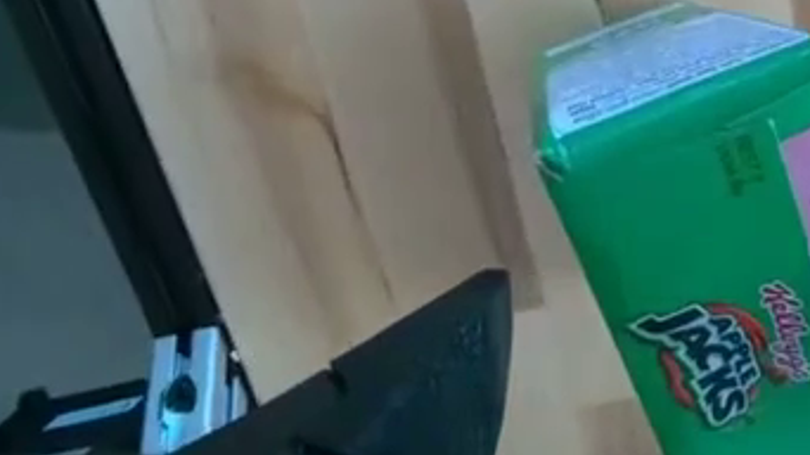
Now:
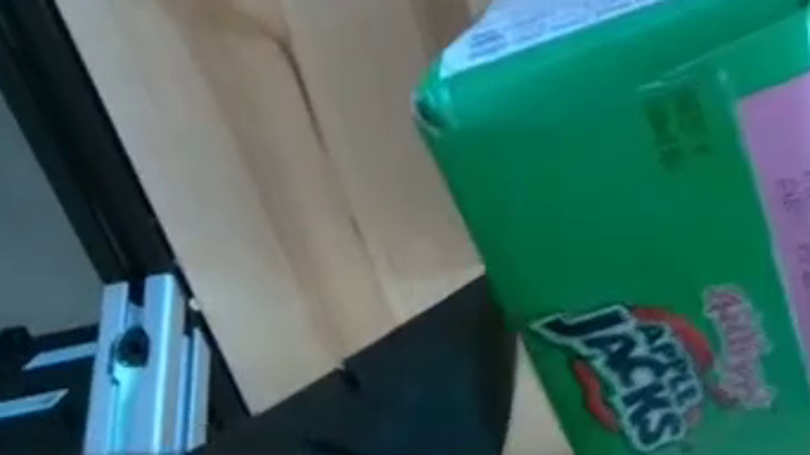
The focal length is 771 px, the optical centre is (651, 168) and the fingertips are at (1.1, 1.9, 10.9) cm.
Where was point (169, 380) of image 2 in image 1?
[213, 423]
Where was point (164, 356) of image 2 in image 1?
[209, 402]
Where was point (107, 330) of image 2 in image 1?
[158, 380]
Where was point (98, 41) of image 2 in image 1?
[163, 117]
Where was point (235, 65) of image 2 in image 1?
[281, 137]
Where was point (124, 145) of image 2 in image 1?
[180, 211]
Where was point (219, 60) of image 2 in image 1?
[267, 134]
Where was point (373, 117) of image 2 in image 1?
[403, 180]
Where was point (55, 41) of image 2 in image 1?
[126, 116]
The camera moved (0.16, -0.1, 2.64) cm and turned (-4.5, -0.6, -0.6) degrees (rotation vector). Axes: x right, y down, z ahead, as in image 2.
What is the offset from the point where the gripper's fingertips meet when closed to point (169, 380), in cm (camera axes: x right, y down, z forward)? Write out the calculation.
Same point in image 1: (213, 423)
Lens distortion: small
Without the rotation = (213, 423) rotated by (4.5, 0.6, 0.6) degrees = (231, 352)
Shift in x = 231 - 169 = 62 px
Pixels from centre = 231 - 651 = -420 px
Depth = (focal length * move right - pixels from centre * move ahead) / shift = (771 * 0.16 - (-420) * 2.64) / 62 = (123.36 - (-1108.8)) / 62 = 1232.16 / 62 = 19.9 cm
Right of the camera = (x - centre x) * depth / focal length = (169 - 651) * 19.9 / 771 = -12.4 cm
Down from the camera = (y - centre y) * depth / focal length = (380 - 168) * 19.9 / 771 = 5.5 cm
From the fingertips = (right, down, depth) - fingertips = (-12.4, 5.5, 19.9) - (1.1, 1.9, 10.9) = (-13.5, 3.6, 9.0) cm
Would the fingertips close on that exact spot? no
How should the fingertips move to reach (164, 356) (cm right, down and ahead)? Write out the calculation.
Same point in image 1: (209, 402)
Lens distortion: small
Without the rotation = (209, 402) rotated by (4.5, 0.6, 0.6) degrees = (226, 332)
Shift in x = 226 - 164 = 62 px
Pixels from centre = 226 - 651 = -425 px
Depth = (focal length * move right - pixels from centre * move ahead) / shift = (771 * 0.16 - (-425) * 2.64) / 62 = (123.36 - (-1122)) / 62 = 1245.36 / 62 = 20.1 cm
Right of the camera ≈ -12.9 cm
Down from the camera ≈ 4.9 cm
From the fingertips = (right, down, depth) - fingertips = (-12.9, 4.9, 20.1) - (1.1, 1.9, 10.9) = (-14.0, 3.0, 9.2) cm
Would the fingertips close on that exact spot? no
